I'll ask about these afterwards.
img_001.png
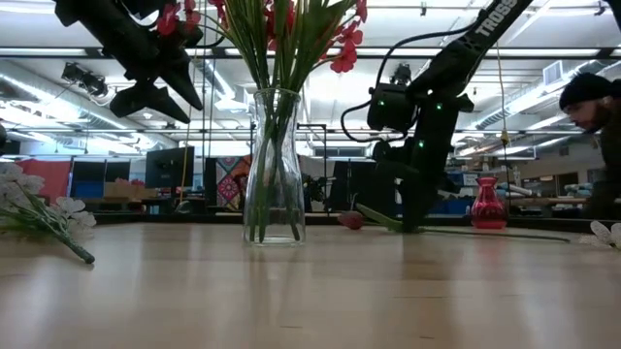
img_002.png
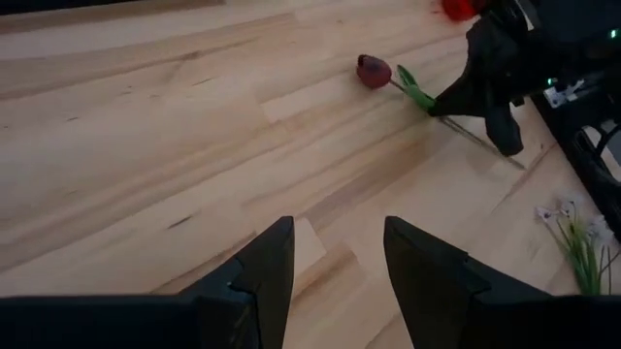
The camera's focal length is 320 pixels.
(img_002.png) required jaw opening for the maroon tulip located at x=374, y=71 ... 4.3 cm
